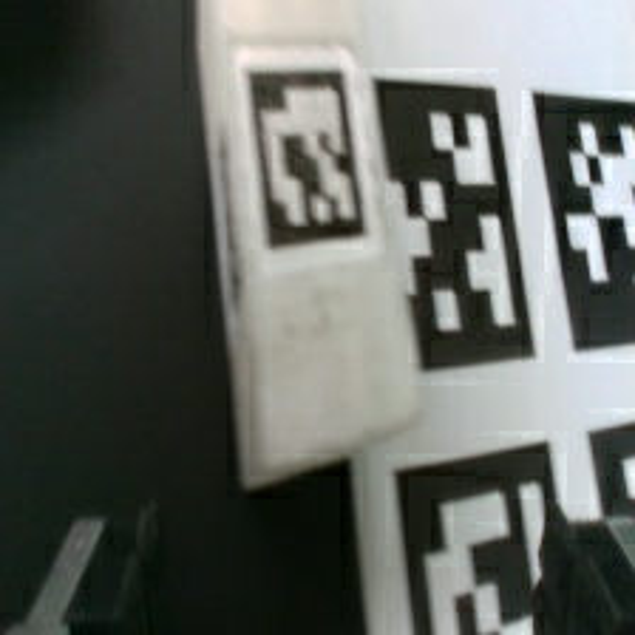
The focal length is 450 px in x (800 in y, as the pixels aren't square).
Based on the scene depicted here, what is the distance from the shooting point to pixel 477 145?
13.3 centimetres

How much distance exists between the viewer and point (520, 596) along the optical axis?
0.11 metres

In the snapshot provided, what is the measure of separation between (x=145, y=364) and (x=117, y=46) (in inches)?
1.72

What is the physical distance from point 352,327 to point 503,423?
6.2 cm

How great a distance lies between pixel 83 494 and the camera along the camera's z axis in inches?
3.50

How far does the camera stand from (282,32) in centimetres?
8.6

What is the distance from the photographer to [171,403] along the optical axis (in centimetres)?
9.7

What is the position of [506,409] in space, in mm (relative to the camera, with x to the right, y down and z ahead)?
(50, 15, 122)

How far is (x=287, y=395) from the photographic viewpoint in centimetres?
7.4

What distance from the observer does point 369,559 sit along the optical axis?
104 millimetres

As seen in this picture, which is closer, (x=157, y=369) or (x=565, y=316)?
(x=157, y=369)

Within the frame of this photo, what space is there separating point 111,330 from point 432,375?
3.02 inches

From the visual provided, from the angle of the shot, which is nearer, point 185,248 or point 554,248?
point 185,248

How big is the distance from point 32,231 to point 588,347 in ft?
0.48

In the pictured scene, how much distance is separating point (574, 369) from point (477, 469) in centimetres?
3.9

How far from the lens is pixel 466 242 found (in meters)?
0.13

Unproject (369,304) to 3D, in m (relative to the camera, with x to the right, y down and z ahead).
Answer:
(0.009, -0.001, 0.081)

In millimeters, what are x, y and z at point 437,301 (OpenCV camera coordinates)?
(31, -2, 121)

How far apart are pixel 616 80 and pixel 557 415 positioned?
7.9 cm

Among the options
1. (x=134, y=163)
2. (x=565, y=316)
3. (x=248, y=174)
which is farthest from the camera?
(x=565, y=316)

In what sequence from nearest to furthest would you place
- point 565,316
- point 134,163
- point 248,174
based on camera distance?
1. point 248,174
2. point 134,163
3. point 565,316

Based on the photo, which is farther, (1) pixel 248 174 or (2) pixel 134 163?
(2) pixel 134 163

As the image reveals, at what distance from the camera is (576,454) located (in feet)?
0.41
